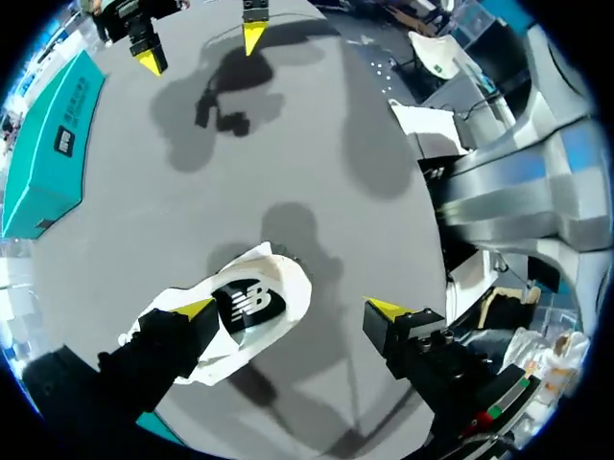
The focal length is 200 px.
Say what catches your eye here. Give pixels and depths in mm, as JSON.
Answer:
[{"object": "insole", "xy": [251, 302], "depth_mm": 210}]

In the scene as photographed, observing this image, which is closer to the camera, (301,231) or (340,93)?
(301,231)

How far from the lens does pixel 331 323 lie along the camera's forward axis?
26.2 cm

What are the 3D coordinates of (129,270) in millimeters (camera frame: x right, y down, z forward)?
(-255, 62, 218)

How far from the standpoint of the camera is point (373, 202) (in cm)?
28.4

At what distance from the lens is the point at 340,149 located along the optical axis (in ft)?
0.926

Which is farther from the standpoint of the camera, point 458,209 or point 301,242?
point 458,209

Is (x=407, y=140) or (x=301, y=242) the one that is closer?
(x=301, y=242)

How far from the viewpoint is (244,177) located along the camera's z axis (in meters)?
0.257

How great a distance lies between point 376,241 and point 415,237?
7.9 centimetres

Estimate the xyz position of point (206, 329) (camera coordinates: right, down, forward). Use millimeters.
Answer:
(-47, 50, 85)

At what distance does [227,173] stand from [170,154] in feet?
0.336

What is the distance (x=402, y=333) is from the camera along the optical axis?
6.3 centimetres

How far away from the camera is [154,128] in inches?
9.37

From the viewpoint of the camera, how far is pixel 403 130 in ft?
1.008

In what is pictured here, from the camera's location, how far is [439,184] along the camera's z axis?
60.1 cm

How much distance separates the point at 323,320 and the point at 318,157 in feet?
0.752

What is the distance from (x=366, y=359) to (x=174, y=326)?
0.310 meters
